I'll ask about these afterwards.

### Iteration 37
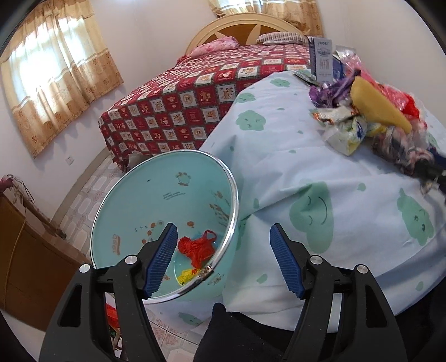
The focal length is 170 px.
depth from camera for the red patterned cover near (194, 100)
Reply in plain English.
That's 0.717 m.

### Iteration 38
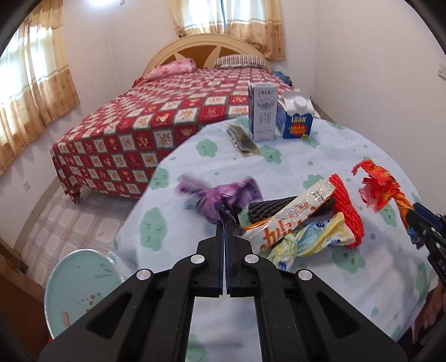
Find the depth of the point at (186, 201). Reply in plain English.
The camera is 0.255 m from the point at (186, 201).
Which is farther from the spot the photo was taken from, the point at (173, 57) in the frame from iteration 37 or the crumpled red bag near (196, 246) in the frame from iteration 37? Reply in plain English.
My answer is the point at (173, 57) in the frame from iteration 37.

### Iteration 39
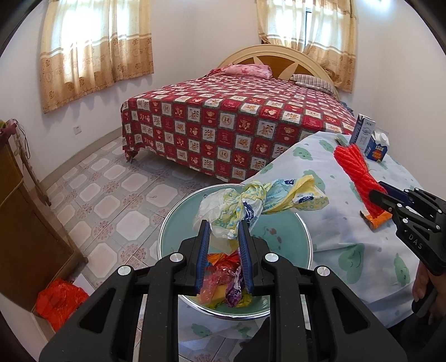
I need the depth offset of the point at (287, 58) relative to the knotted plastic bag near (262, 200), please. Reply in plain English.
1.728 m more distance.
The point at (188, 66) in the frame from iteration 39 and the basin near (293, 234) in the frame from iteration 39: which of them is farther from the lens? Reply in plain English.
The point at (188, 66) in the frame from iteration 39, by depth.
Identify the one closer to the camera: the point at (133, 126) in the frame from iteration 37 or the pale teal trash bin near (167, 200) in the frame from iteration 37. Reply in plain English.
That's the pale teal trash bin near (167, 200) in the frame from iteration 37.
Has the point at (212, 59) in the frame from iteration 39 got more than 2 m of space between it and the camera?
yes
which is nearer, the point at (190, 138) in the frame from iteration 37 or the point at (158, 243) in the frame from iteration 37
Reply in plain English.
The point at (158, 243) in the frame from iteration 37 is closer to the camera.
